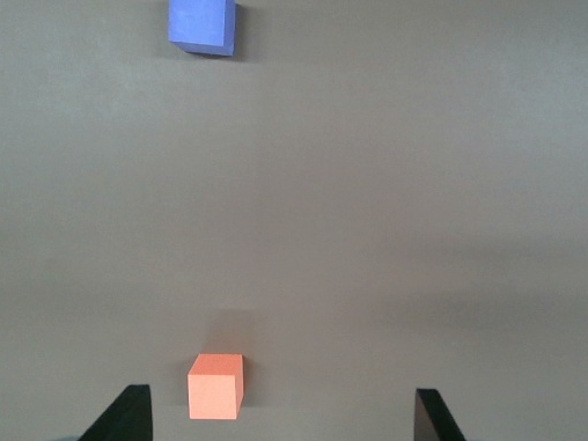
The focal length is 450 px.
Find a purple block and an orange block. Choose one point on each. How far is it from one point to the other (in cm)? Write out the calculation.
Purple block: at (200, 17), depth ≈ 47.0 cm
Orange block: at (215, 386), depth ≈ 56.3 cm
Difference across the image ≈ 42.0 cm
Depth difference = 56.3 - 47.0 = 9.3 cm
Distance = √(difference across the image² + depth difference²) = √(42.0² + 9.3²) = 43.0 cm
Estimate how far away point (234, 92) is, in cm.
54.5
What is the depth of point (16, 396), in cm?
62.6
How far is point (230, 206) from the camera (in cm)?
57.4
